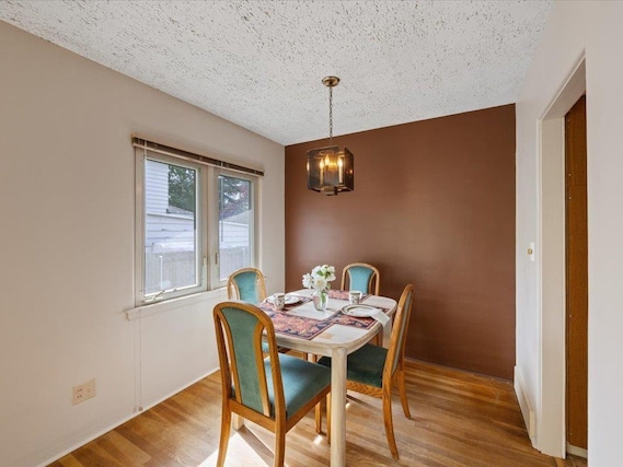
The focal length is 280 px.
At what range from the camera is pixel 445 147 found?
2.69 m

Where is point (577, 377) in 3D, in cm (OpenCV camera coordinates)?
(153, 83, 152)

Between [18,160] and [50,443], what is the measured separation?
1676mm

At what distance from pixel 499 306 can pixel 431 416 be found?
1.17 meters

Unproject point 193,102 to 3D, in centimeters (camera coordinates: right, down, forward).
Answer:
(-105, -117, 253)

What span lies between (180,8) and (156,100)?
102 centimetres

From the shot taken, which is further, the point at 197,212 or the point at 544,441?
the point at 197,212

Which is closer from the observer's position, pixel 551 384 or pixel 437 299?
pixel 551 384

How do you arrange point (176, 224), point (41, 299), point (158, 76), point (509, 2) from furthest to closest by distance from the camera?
1. point (176, 224)
2. point (158, 76)
3. point (41, 299)
4. point (509, 2)

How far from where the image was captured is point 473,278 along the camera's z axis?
256 cm

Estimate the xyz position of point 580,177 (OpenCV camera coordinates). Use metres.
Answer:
(1.54, -0.32, 1.50)

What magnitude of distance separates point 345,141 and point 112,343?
2.86m

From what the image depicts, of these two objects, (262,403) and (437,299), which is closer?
(262,403)

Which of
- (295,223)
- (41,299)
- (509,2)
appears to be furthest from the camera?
(295,223)

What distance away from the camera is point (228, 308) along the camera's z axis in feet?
4.52

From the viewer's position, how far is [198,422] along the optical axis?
201 cm

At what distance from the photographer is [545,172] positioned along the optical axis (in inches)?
62.2

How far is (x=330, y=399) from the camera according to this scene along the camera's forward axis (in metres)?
1.57

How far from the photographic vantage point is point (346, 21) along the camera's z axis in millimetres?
1522

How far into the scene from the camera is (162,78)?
2.15 m

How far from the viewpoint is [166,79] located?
2164mm

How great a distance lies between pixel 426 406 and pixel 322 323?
1.15m

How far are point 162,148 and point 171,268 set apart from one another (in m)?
1.01
